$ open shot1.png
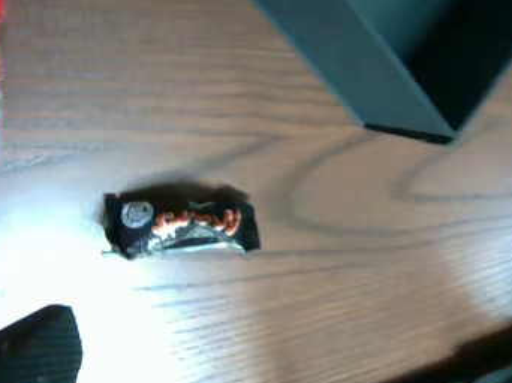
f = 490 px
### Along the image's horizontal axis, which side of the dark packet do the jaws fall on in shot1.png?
right

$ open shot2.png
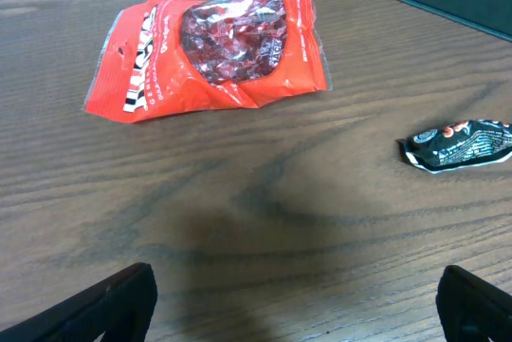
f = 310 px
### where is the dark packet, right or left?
right

